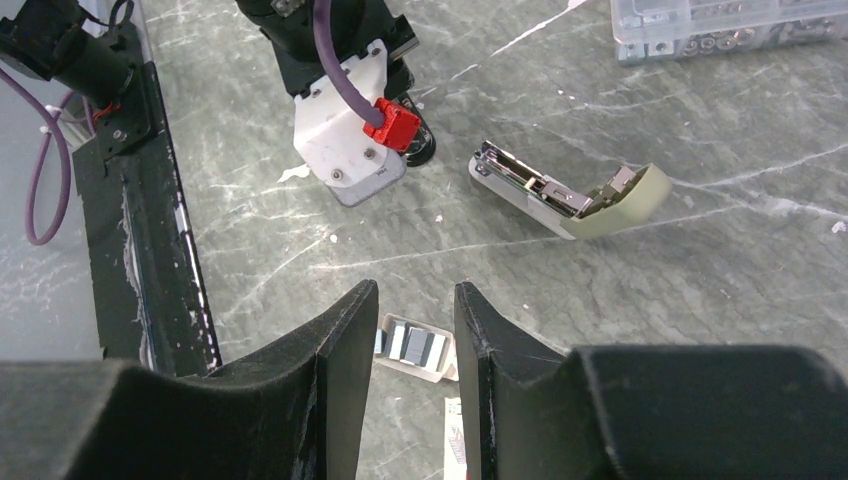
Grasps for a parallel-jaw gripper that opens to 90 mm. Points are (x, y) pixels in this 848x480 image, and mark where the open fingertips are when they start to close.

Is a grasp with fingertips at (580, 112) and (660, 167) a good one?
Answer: No

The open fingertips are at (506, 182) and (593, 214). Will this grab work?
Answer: No

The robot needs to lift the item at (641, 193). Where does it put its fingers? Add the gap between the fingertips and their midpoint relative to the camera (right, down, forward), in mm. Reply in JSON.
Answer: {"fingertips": [[525, 220], [565, 171]], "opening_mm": 47, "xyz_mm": [83, -31, 317]}

